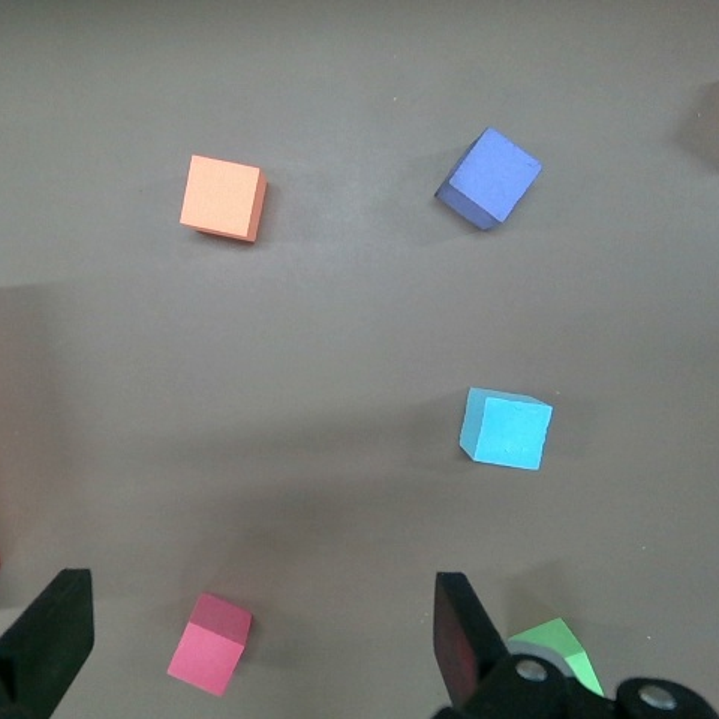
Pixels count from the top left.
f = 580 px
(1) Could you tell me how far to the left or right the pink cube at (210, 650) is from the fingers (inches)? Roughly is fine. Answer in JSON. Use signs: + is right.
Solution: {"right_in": -3}
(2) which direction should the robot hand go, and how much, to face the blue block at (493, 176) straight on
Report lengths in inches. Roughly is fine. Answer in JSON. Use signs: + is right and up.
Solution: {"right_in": 7, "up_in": 8}
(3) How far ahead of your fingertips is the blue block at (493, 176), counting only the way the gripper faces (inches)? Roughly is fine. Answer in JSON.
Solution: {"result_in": 13}
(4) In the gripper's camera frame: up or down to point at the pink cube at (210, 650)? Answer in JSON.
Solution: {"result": "down"}
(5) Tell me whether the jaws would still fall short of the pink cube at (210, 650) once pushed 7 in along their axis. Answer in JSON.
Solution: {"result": true}
